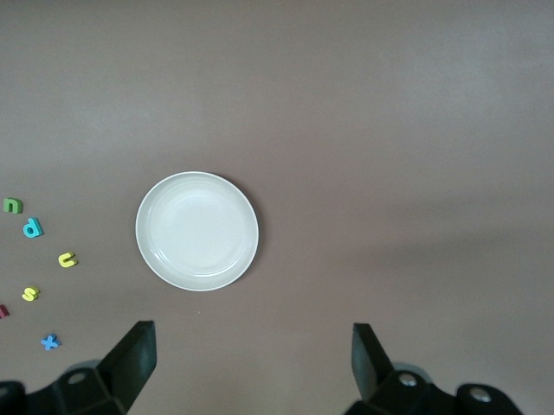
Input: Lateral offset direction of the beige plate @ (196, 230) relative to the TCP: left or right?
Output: left
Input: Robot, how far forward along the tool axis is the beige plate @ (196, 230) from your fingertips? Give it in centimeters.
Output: 39.2
